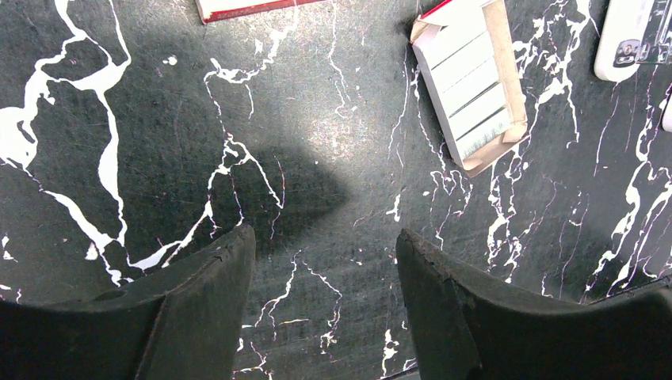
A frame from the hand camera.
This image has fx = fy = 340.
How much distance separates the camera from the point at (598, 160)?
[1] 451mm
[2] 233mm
[2] 233mm
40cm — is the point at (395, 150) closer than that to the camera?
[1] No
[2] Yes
[2] Yes
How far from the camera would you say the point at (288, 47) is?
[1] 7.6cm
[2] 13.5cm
[2] 13.5cm
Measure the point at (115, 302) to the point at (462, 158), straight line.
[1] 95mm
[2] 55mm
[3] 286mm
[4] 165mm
[4] 165mm
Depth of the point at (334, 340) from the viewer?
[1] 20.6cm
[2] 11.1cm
[1] 20.6cm
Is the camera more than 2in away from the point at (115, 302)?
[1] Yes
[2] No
[1] Yes
